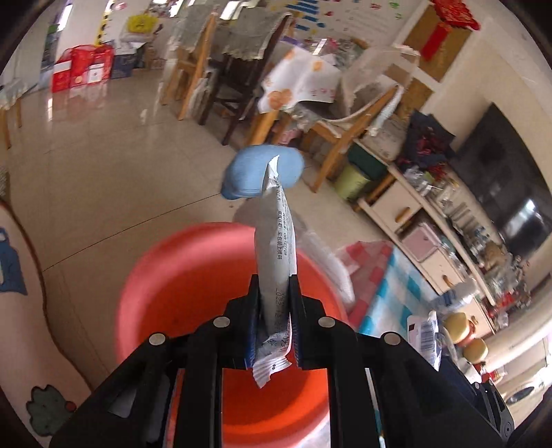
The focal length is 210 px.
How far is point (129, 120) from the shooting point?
1066 mm

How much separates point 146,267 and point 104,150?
1.17 meters

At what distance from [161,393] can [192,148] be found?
1301mm

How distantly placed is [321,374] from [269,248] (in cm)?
17.4

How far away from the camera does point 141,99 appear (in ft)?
4.31

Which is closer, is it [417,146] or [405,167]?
[417,146]

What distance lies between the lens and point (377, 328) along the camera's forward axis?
0.911 feet

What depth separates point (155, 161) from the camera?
3.081 feet

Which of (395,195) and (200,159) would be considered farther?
(395,195)

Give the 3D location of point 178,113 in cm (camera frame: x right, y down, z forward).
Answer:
(-76.6, -88.6, 134.4)

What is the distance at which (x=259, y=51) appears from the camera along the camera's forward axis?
76.6 centimetres

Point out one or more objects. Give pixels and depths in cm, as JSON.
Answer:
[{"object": "bin", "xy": [193, 276], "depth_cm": 20.3}, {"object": "flat wrapper", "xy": [276, 241], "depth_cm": 10.7}]

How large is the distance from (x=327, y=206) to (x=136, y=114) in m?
1.55

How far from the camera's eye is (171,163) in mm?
982

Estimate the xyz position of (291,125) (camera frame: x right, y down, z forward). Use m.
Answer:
(0.093, -0.702, 1.340)

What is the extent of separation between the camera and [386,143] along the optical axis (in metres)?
1.28

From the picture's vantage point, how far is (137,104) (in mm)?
1234

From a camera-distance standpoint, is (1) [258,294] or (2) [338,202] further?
(2) [338,202]
